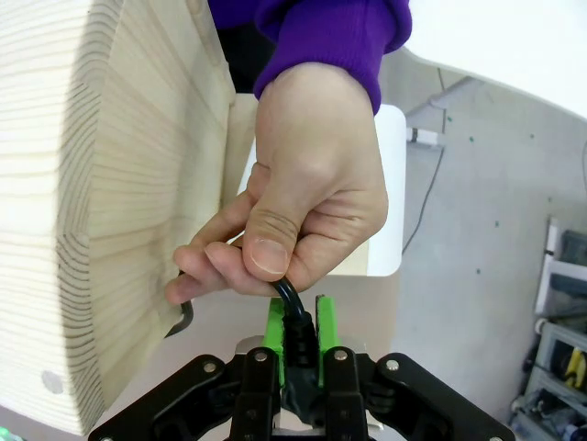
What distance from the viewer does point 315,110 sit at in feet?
0.468

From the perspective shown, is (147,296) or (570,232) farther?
(570,232)

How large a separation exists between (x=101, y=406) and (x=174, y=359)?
36.3 centimetres

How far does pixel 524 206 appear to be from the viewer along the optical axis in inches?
54.15

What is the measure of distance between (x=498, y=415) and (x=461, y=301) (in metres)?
0.827

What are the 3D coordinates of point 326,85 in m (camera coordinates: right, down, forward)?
(0.015, -0.066, 0.145)

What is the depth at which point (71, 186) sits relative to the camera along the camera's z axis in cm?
7.6

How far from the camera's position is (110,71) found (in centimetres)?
8.7

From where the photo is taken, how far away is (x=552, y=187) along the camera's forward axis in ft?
4.535

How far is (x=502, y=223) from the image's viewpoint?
1373mm

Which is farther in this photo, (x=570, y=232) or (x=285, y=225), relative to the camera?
(x=570, y=232)

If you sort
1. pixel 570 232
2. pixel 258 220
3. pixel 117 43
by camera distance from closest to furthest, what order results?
1. pixel 117 43
2. pixel 258 220
3. pixel 570 232

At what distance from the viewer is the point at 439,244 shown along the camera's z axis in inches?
53.66

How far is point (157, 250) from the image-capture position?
0.508ft

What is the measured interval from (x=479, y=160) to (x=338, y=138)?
148.5 cm

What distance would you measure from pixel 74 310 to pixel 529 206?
5.912 feet

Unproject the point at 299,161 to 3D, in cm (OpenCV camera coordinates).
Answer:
(0.2, -2.8, 13.9)

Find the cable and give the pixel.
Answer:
(293,317)
